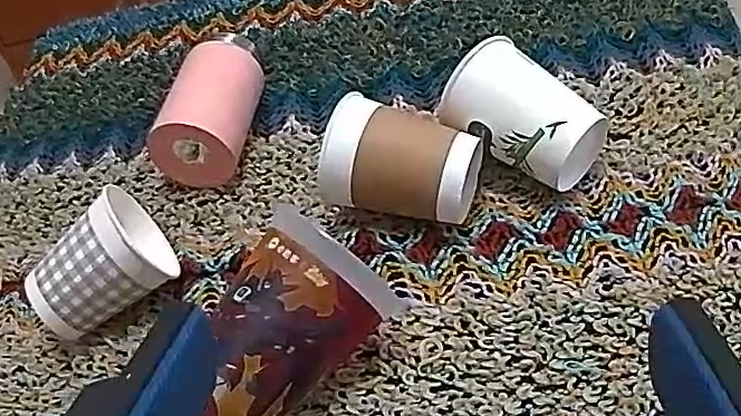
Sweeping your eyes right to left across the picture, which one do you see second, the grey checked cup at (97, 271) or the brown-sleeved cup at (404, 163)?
the grey checked cup
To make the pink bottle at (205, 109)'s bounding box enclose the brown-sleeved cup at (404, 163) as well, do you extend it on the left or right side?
right
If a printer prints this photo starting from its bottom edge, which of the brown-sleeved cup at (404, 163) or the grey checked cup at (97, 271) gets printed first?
the grey checked cup
